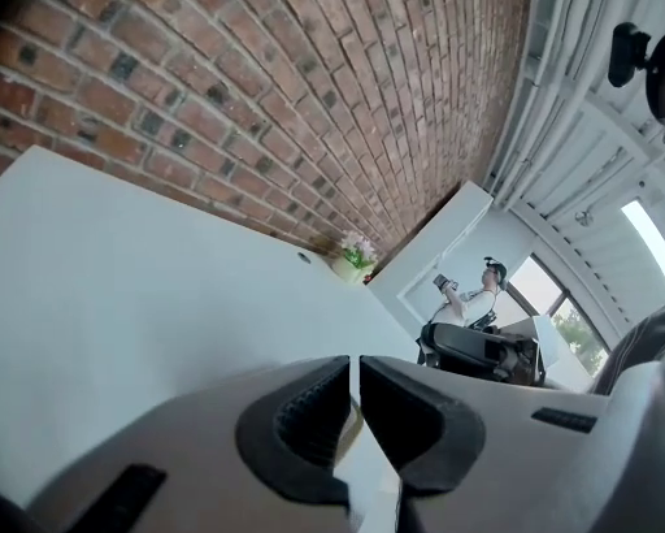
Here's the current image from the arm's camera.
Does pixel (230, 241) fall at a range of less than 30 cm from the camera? nope
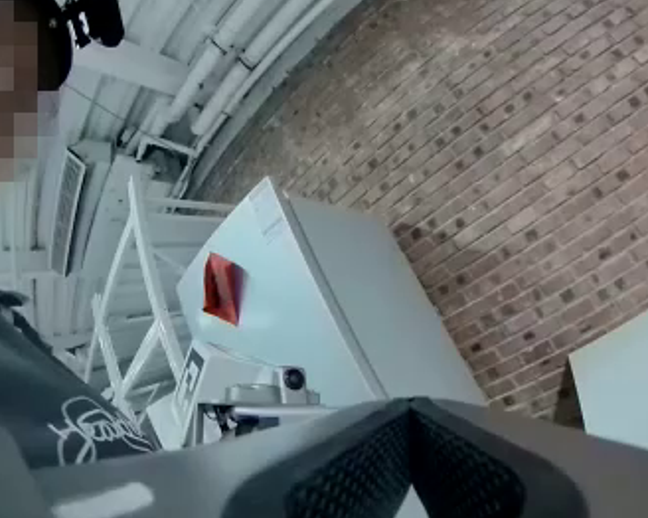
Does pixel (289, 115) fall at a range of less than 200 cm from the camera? yep
